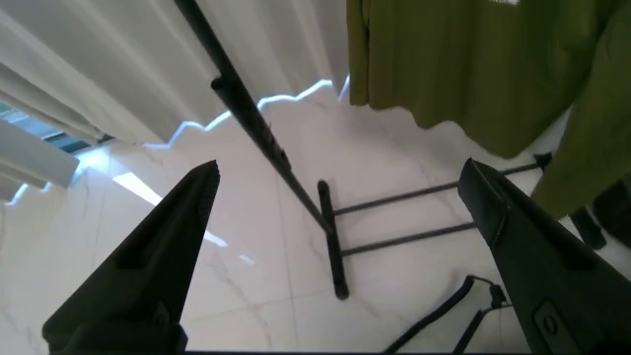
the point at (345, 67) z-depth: 49.8 inches
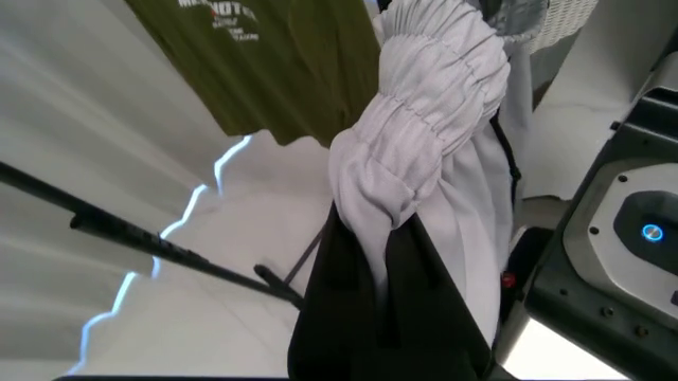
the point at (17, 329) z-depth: 43.0 inches
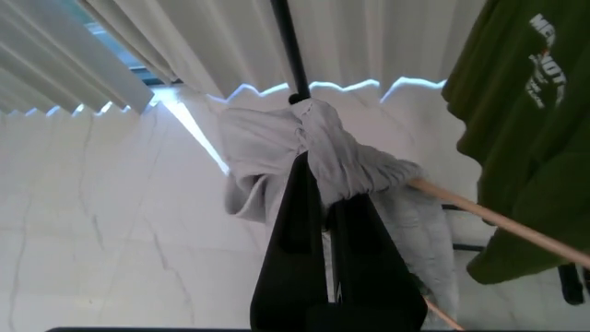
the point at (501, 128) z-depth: 21.4 inches
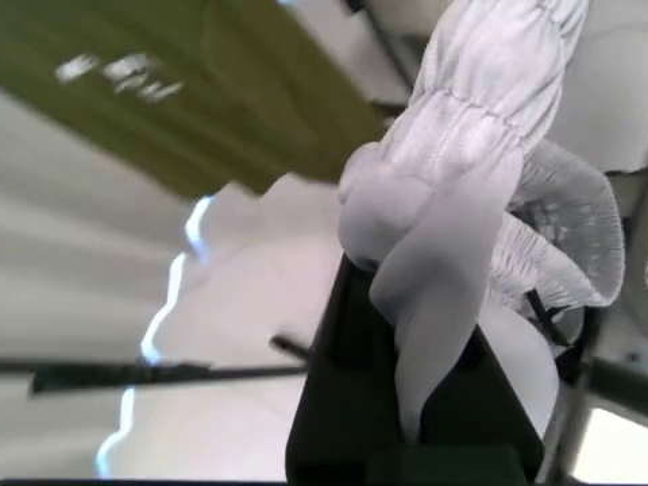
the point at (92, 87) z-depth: 19.9 inches
